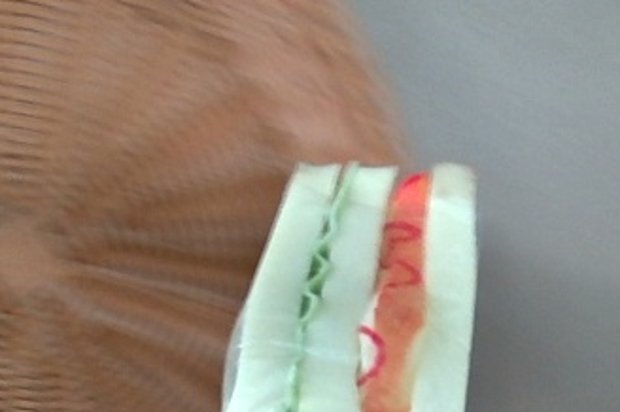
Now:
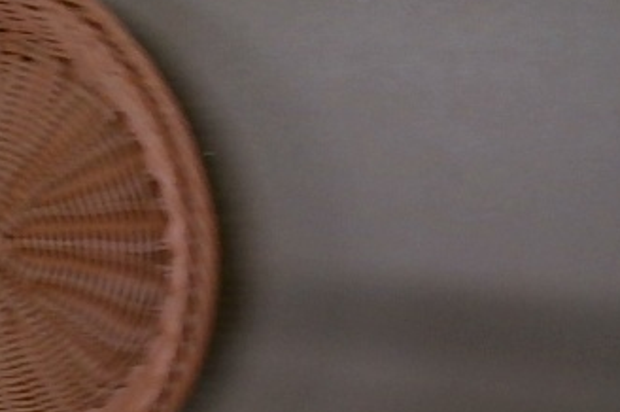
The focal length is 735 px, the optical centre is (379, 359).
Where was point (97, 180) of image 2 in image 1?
[223, 213]
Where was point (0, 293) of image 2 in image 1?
[40, 329]
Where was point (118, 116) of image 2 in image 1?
[274, 135]
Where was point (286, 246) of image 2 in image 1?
hidden
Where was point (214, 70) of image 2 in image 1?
[419, 108]
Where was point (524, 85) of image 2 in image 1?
out of view
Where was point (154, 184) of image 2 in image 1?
hidden
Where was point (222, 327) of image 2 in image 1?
out of view
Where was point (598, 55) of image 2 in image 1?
out of view
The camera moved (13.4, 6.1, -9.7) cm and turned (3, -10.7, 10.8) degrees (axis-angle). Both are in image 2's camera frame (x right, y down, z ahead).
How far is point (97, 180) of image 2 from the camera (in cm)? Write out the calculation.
In image 1: (223, 213)
Lens distortion: small
Corrected for the turn = (223, 213) rotated by (-3, 10.7, -10.8) degrees = (342, 274)
Disparity in x = 342 - 97 = 245 px
Pixels from centre = 342 - 379 = -37 px
Depth = (focal length * move right - pixels from centre * move ahead) / disparity = (735 * 13.4 - (-37) * (-9.7)) / 245 = (9849 - 358.9) / 245 = 9490.1 / 245 = 38.7 cm
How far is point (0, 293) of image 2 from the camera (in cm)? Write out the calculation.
In image 1: (40, 329)
Lens distortion: small
Corrected for the turn = (40, 329) rotated by (-3, 10.7, -10.8) degrees = (198, 416)
Disparity in x = 198 - 0 = 198 px
Pixels from centre = 198 - 379 = -181 px
Depth = (focal length * move right - pixels from centre * move ahead) / disparity = (735 * 13.4 - (-181) * (-9.7)) / 198 = (9849 - 1755.7) / 198 = 8093.3 / 198 = 40.9 cm
